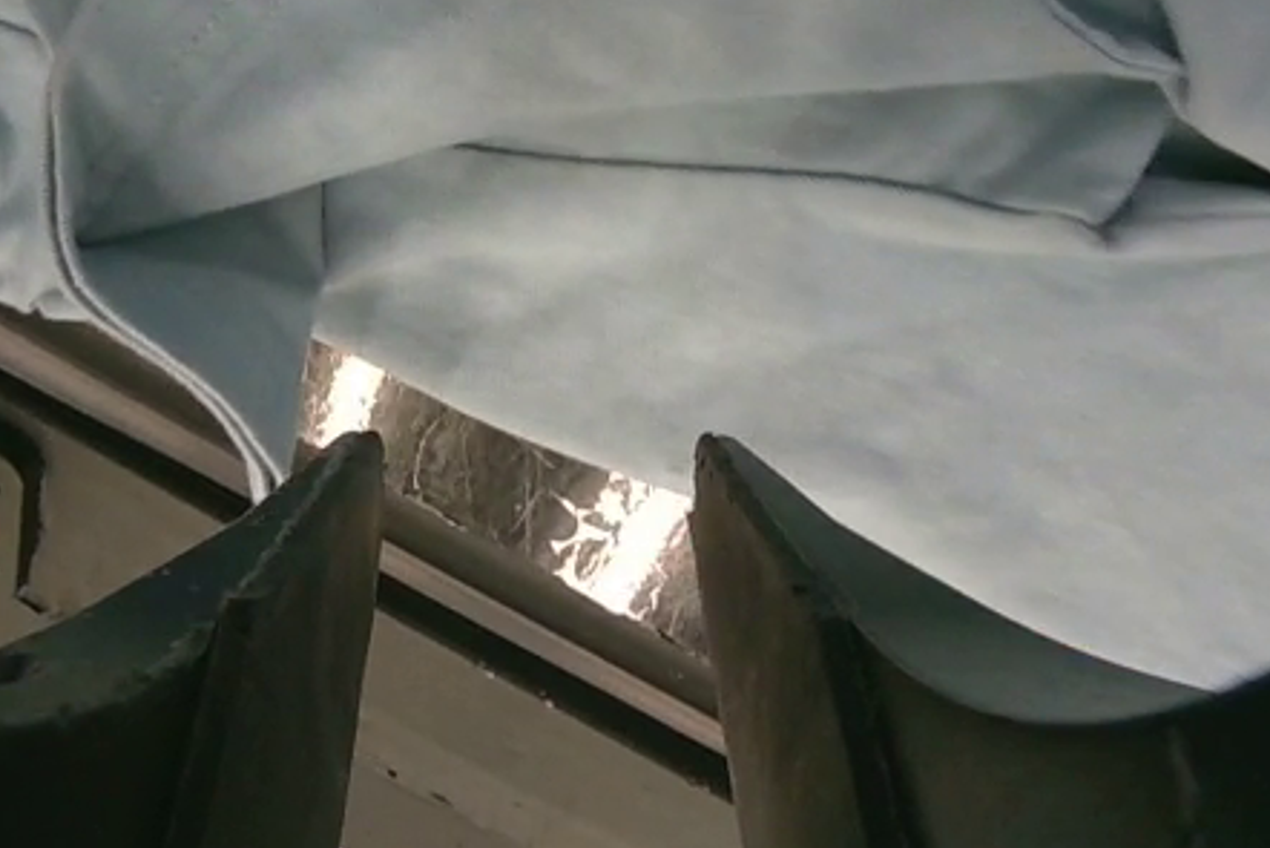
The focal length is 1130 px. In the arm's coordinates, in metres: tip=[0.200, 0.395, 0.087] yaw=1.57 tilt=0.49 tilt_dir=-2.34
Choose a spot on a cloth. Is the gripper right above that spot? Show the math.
Cloth: at (869, 41)
Where the gripper would land: (674, 234)
Error right in the picture: about 0.031 m
Error up in the picture: about 0.044 m
Picture right, in the arm's axes = (cos(yaw), sin(yaw)) = (cos(1.57), sin(1.57)) = (0.001, 1.000)
Picture up, in the arm's axes = (-sin(yaw), cos(yaw)) = (-1.000, 0.001)
Move = error right * picture right + error up * picture up = 0.031 * (0.001, 1.000) + 0.044 * (-1.000, 0.001) = (-0.044, 0.031) m
Target = tip + move = (0.200, 0.395) + (-0.044, 0.031) = (0.156, 0.426) m
Length of the move = sqrt((-0.044)^2 + 0.031^2) = 0.054 m
Lined up (within 0.02 m)? 0.054 >= 0.02, so no
